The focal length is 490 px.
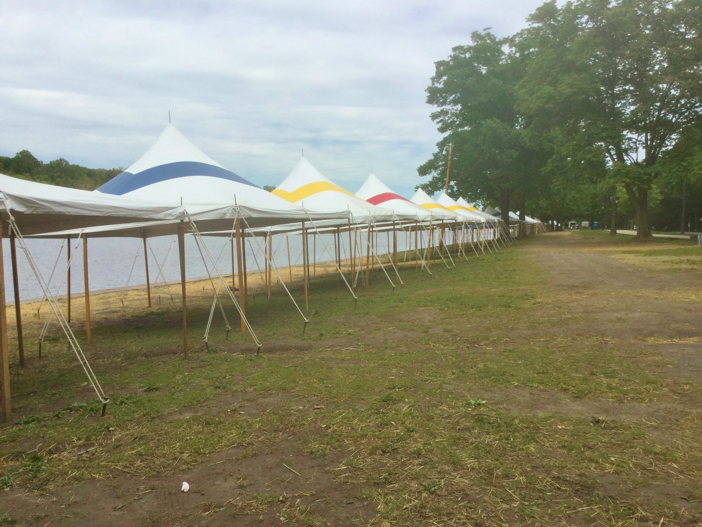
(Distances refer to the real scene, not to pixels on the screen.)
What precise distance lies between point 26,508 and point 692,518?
3.89 m

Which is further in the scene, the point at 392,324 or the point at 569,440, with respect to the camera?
the point at 392,324

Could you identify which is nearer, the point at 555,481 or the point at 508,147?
the point at 555,481

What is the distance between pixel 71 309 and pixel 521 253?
62.9 feet

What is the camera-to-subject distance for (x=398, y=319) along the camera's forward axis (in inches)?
349

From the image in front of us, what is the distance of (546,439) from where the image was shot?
3662 mm

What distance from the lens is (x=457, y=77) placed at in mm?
31516

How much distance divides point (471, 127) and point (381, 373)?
2958cm

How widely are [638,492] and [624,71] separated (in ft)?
82.1

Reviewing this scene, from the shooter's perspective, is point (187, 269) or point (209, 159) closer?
point (209, 159)

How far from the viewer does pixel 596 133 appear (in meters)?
23.0

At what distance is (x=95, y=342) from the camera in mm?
8500

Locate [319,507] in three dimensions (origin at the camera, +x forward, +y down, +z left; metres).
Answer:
(2.92, 1.46, 0.19)

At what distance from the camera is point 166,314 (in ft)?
37.9

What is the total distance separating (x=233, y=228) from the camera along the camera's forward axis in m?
11.2

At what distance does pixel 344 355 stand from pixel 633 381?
3335 mm

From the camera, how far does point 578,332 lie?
23.0 ft

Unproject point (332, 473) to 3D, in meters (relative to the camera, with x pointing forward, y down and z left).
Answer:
(3.32, 1.42, 0.13)

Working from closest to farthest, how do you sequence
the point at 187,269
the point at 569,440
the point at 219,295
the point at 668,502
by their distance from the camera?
the point at 668,502 < the point at 569,440 < the point at 219,295 < the point at 187,269

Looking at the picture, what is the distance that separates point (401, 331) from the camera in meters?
7.86

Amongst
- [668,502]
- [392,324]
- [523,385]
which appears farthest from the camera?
[392,324]

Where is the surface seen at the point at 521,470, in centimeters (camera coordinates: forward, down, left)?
(321, 136, -112)

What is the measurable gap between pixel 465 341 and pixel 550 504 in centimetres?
408
